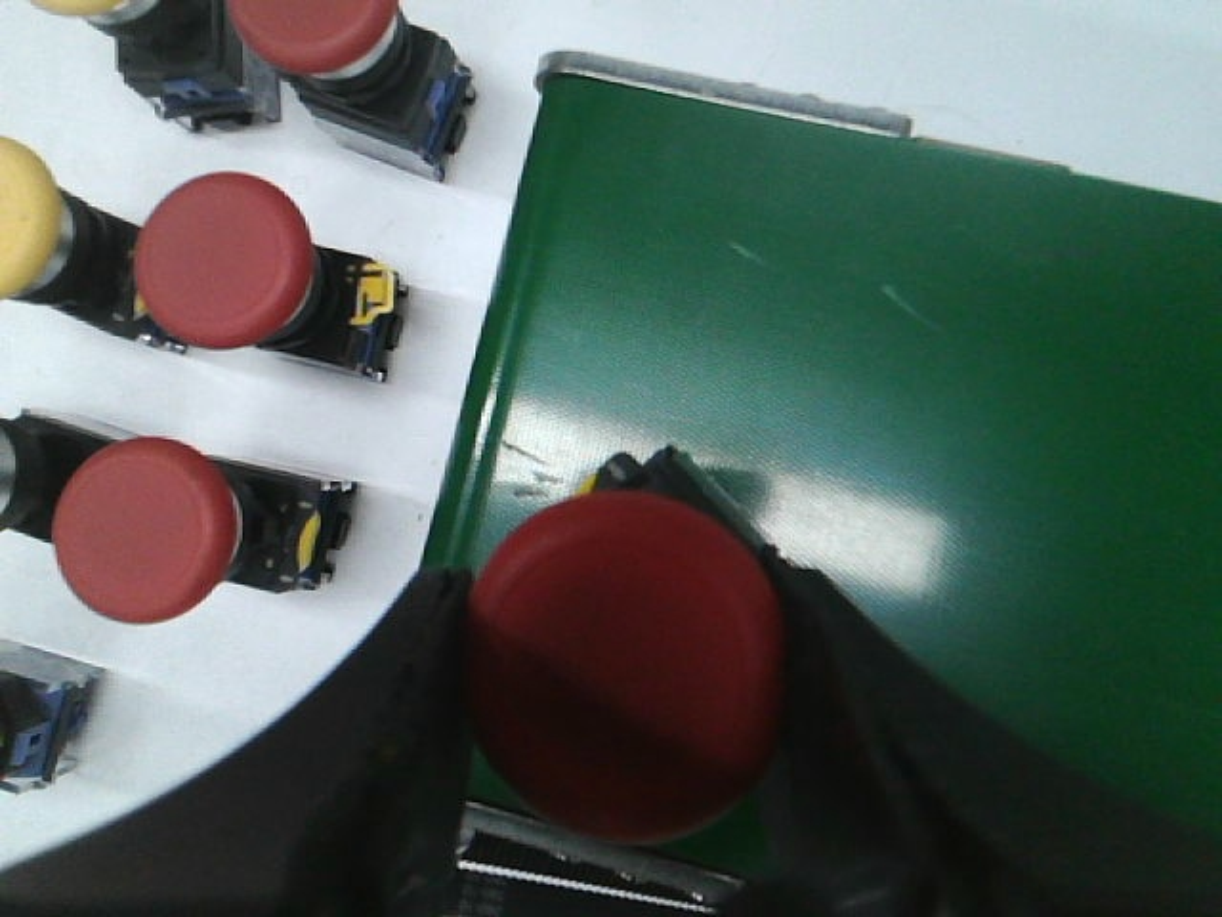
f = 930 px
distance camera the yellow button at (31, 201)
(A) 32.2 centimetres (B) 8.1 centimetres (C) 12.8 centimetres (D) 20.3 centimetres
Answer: D
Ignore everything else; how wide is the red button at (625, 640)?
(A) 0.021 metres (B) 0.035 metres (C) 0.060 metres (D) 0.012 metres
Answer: B
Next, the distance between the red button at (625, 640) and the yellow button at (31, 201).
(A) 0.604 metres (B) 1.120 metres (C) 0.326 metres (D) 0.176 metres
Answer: D
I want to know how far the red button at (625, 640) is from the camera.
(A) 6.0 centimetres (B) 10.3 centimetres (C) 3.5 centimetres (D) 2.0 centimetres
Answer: B
